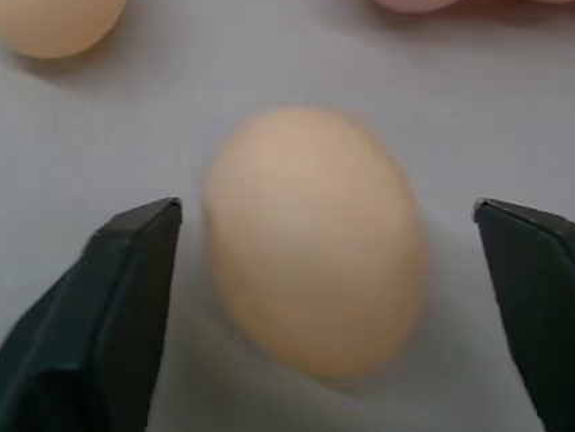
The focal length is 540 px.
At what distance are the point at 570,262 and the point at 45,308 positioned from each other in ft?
0.230

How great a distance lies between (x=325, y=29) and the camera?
14.7 cm

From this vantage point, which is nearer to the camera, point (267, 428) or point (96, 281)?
point (96, 281)

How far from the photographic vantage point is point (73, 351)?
0.060m

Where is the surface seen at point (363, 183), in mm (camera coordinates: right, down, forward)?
(12, -5, 88)

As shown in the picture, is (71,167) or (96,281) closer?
(96,281)

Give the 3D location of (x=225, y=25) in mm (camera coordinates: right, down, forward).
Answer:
(-17, -52, 142)

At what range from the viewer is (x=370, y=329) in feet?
0.291

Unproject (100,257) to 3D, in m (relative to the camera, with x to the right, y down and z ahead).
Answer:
(-0.026, 0.006, 0.075)

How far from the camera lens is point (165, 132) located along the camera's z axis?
4.87 inches

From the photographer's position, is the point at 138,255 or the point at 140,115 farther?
the point at 140,115

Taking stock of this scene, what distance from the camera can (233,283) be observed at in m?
0.094

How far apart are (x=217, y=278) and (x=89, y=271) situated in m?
0.030

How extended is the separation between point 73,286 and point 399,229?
0.168 ft

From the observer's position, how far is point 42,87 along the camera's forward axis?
0.403 feet

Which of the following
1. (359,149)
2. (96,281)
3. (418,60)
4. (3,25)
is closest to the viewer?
(96,281)

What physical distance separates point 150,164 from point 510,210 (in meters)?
0.075

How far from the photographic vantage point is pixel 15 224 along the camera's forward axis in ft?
0.353

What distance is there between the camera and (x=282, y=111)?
98 mm

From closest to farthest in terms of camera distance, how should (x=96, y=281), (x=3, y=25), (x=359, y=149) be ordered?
(x=96, y=281), (x=359, y=149), (x=3, y=25)

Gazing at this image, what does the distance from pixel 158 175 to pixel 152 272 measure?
3.9 cm

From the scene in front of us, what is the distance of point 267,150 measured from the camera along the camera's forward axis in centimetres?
9.1

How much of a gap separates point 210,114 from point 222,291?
1.92 inches
